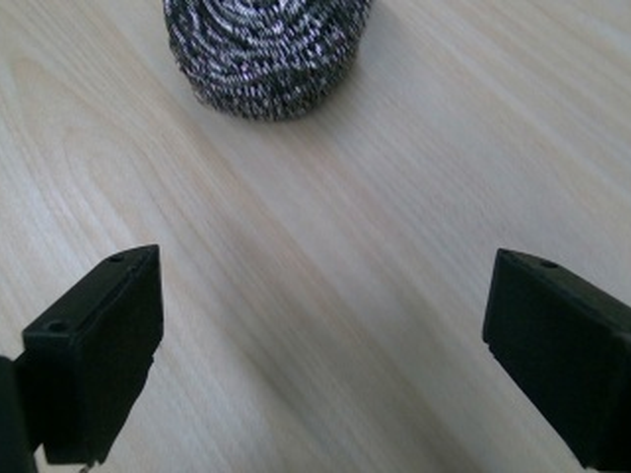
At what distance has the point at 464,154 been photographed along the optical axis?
0.138m

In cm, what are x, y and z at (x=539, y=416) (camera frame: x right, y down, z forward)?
(6.2, 5.1, 12.5)

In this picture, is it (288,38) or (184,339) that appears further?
(184,339)

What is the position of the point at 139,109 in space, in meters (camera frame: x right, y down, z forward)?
(-0.061, -0.044, 0.144)

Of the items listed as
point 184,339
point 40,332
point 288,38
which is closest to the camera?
point 40,332

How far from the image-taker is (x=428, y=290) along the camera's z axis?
13.1 centimetres

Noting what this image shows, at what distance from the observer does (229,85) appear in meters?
0.114

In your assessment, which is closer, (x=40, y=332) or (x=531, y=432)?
(x=40, y=332)

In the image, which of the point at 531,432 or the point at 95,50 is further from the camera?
the point at 95,50

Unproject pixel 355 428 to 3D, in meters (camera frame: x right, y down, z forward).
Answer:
(0.011, 0.056, 0.125)

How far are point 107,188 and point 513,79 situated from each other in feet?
0.450

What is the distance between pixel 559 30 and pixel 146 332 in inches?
6.04

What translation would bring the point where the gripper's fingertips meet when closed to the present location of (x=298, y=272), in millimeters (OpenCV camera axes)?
(-5, 5, 20)

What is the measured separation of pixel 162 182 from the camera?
0.139 meters

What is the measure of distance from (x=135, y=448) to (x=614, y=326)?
0.411ft

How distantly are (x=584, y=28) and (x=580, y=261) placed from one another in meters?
0.075

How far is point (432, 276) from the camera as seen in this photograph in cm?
13.2

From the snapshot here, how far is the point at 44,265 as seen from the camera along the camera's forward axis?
135mm

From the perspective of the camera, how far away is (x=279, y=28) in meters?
0.109

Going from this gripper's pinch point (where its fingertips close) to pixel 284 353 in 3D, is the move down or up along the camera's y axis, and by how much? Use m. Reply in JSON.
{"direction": "down", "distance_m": 0.029}

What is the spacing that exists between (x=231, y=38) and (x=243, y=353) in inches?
3.52

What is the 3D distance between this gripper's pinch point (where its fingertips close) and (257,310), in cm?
3.0

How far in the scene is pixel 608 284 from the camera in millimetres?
130

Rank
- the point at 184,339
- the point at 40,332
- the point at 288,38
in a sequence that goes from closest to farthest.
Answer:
the point at 40,332
the point at 288,38
the point at 184,339

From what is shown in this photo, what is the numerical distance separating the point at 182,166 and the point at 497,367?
115 millimetres

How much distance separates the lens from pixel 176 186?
0.139 metres

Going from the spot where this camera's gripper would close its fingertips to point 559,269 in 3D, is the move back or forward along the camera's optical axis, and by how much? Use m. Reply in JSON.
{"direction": "back", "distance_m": 0.029}
